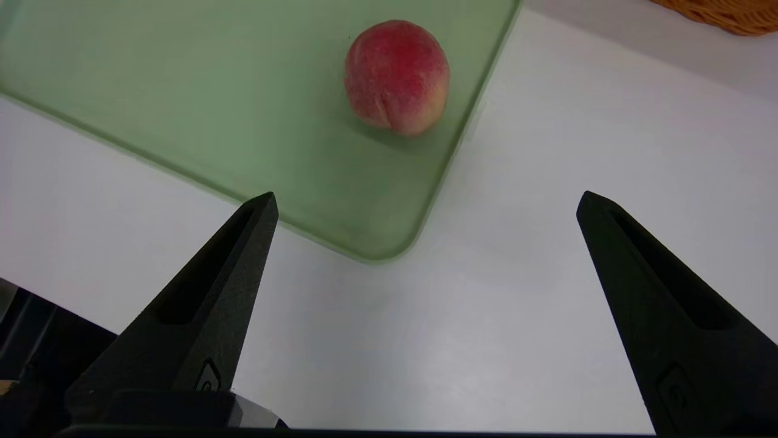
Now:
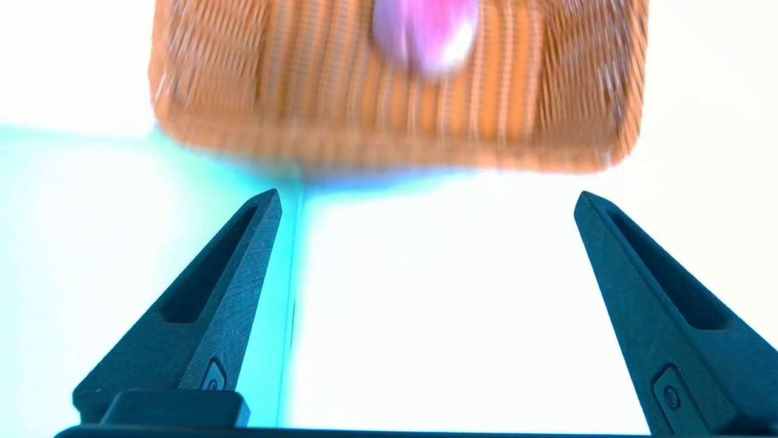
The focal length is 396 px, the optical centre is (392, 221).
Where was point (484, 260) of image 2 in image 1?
[675, 133]
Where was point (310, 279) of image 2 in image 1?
[496, 92]
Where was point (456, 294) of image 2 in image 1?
[635, 155]
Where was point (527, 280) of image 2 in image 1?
[713, 167]
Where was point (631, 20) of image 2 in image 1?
out of view
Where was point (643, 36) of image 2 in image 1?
out of view
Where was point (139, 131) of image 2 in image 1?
out of view
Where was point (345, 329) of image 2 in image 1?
[514, 151]
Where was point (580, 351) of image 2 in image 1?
[744, 257]
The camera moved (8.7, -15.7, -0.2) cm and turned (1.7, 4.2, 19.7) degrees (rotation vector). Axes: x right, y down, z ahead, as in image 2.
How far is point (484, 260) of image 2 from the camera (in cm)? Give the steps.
Same point in image 1: (675, 133)
Lens distortion: small
With the camera's turn undone = (675, 133) rotated by (-1.7, -4.2, -19.7) degrees = (591, 68)
Shift in y = 68 − 260 = -192 px
Pixels from centre = 68 − 221 = -153 px
Depth = (focal length × move down − pixels from centre × move ahead) / shift = (396 × (-15.7) − (-153) × (-0.2)) / (-192) = (-6217.2 − 30.6) / (-192) = -6247.8 / (-192) = 32.5 cm
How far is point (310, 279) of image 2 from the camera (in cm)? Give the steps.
Same point in image 1: (496, 92)
Lens distortion: small
With the camera's turn undone = (496, 92) rotated by (-1.7, -4.2, -19.7) degrees = (419, 84)
Shift in y = 84 − 279 = -195 px
Pixels from centre = 84 − 221 = -137 px
Depth = (focal length × move down − pixels from centre × move ahead) / shift = (396 × (-15.7) − (-137) × (-0.2)) / (-195) = (-6217.2 − 27.4) / (-195) = -6244.6 / (-195) = 32.0 cm
